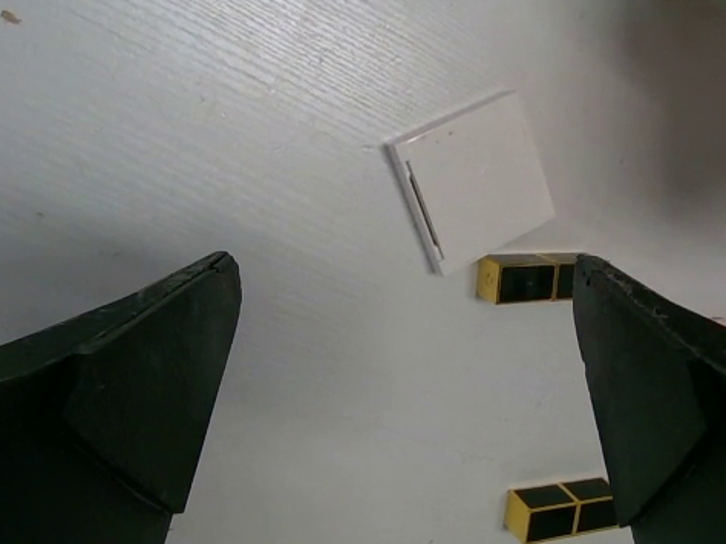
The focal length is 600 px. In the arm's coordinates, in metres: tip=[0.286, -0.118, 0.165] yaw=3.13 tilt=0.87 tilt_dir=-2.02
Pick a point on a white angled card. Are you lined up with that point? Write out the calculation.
White angled card: at (469, 170)
Where the gripper would land if lowered straight down: (272, 200)
Offset right in the picture ≈ 0.100 m
Offset up in the picture ≈ 0.012 m
Picture right, in the arm's axes = (cos(yaw), sin(yaw)) = (cos(3.13), sin(3.13)) = (-1.000, 0.012)
Picture up, in the arm's axes = (-sin(yaw), cos(yaw)) = (-0.012, -1.000)
Move = offset right × picture right + offset up × picture up = 0.100 × (-1.000, 0.012) + 0.012 × (-0.012, -1.000) = (-0.100, -0.011) m
New position = tip + move = (0.286, -0.118) + (-0.100, -0.011) = (0.186, -0.129) m
Length of the move = √((-0.100)² + (-0.011)²) = 0.101 m
Lined up (within 0.02 m)? 0.101 ≥ 0.02, so no
